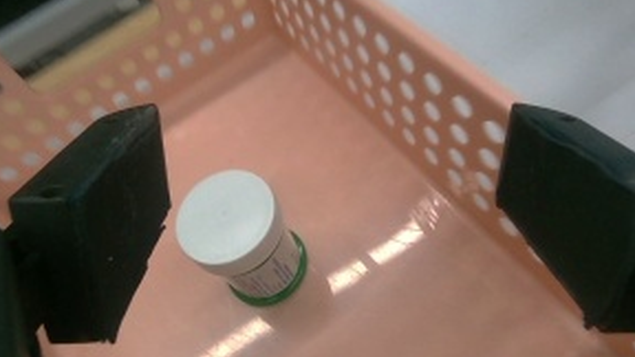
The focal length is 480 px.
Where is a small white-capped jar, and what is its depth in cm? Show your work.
Location: (239, 241)
Edge pixels: (216, 273), (276, 199)
Span in the image = √((276 - 216)² + (273 - 199)²) = 95 px
Physical span ≈ 3.4 cm
Distance from the camera = focal length × physical span / span in the image = 480 × 3.4 / 95 = 17.2 cm
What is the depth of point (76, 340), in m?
0.079
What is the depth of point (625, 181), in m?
0.074
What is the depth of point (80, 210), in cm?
7.2
